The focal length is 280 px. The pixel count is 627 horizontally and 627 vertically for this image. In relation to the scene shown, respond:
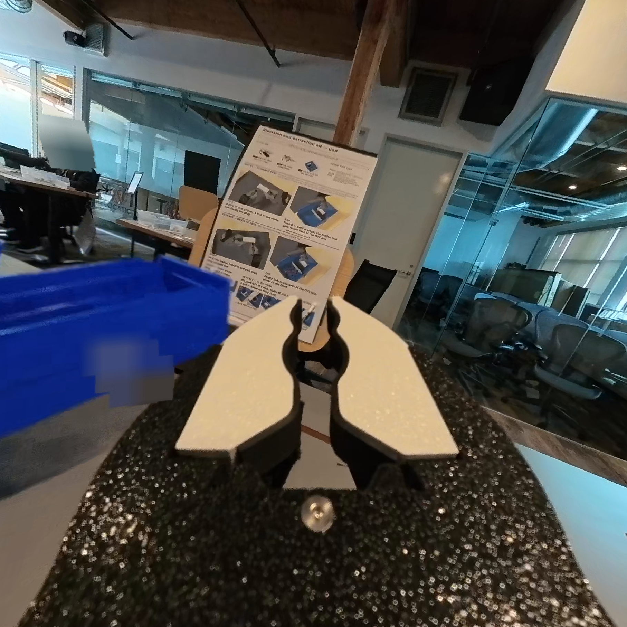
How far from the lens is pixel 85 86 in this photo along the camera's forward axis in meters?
4.612

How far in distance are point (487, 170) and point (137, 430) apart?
14.038ft

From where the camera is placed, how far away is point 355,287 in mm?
1890

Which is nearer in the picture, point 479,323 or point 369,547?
point 369,547

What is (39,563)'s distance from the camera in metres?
0.275

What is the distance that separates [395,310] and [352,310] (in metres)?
3.984

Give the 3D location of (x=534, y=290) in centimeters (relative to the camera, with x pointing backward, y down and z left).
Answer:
(-354.0, -28.6, -283.6)

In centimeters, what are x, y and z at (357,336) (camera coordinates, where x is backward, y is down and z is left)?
(-9.9, 0.9, -1.6)

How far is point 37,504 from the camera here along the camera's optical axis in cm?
32.1

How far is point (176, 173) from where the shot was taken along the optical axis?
453.9 cm

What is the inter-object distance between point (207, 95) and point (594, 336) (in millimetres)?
5541

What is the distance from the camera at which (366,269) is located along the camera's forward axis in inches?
74.22

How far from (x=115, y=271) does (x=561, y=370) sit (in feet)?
11.801

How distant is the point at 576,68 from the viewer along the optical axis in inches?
75.21

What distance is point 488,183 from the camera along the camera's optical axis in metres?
3.387

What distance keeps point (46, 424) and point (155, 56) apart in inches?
223.86

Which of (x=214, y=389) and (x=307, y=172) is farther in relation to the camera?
(x=307, y=172)

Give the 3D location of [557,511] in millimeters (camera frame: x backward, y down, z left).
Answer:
(-447, 326, -402)

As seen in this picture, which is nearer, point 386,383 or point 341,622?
point 341,622

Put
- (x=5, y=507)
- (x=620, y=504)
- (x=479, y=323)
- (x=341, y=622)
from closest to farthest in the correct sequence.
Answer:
1. (x=341, y=622)
2. (x=5, y=507)
3. (x=620, y=504)
4. (x=479, y=323)

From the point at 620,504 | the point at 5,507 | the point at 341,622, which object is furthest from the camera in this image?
the point at 620,504

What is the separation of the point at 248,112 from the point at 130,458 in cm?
498.7

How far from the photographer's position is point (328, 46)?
3392mm
